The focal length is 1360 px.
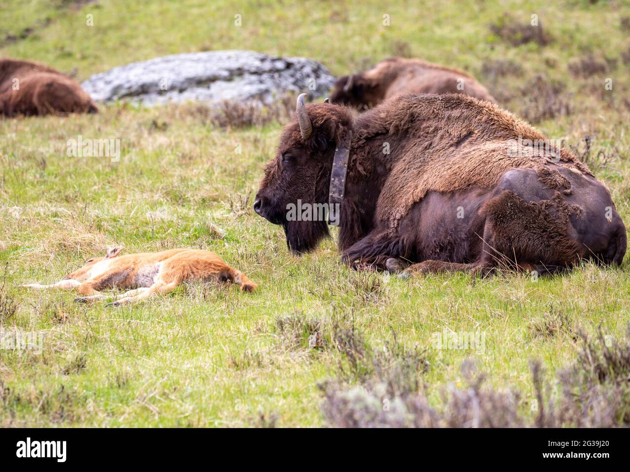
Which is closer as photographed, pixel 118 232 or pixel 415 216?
pixel 415 216

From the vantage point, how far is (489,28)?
4651cm

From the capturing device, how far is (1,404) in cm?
727

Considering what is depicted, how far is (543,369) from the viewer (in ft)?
25.5

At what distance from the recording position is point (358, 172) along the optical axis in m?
13.6

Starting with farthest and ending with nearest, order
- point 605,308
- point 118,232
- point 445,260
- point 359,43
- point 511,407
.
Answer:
point 359,43
point 118,232
point 445,260
point 605,308
point 511,407

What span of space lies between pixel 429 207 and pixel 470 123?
3.80ft

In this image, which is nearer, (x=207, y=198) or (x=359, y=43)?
(x=207, y=198)

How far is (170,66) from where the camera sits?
3515 cm

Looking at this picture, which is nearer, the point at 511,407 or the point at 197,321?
the point at 511,407

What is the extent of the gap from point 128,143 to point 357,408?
16.6m

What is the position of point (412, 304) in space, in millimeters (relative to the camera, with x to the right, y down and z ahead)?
(744, 523, 10384)

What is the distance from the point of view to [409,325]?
9.68 m

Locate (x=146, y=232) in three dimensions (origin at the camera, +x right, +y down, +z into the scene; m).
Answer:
(-1.89, -0.04, 15.22)

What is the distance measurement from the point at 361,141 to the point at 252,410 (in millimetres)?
6671

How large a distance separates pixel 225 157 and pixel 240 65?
1427 cm

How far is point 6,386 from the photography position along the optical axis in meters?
7.67

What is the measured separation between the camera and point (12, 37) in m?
53.8

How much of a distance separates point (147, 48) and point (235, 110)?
23096 millimetres

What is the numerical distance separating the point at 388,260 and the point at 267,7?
41533 millimetres

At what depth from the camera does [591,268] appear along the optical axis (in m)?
10.9

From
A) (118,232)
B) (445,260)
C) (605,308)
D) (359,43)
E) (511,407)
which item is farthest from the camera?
(359,43)

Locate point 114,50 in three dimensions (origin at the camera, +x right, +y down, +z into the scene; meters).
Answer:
(-7.17, -6.66, 48.61)
